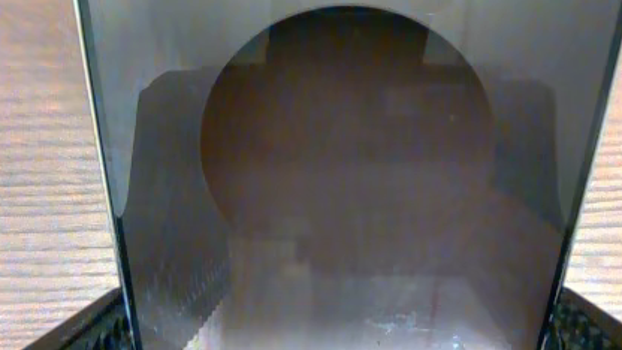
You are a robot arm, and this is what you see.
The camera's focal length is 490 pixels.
depth reading for the surface at x=337, y=172	85 millimetres.
depth reading for the surface at x=45, y=305	155 millimetres.
depth reading for the surface at x=494, y=253	88 millimetres.
depth reading for the surface at x=81, y=51	131 millimetres.
depth reading for the surface at x=571, y=255	147 millimetres.
depth reading for the surface at x=213, y=235	90 millimetres.
the surface at x=199, y=268 z distance from camera	92 millimetres.
